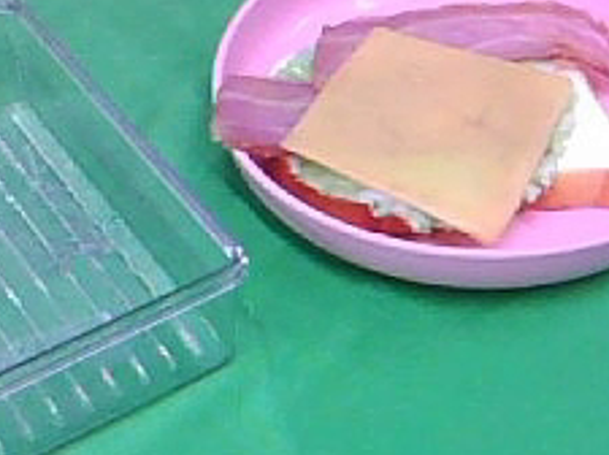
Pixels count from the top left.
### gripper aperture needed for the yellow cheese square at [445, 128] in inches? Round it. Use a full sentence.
Width-wise, the yellow cheese square at [445, 128] comes in at 3 in.

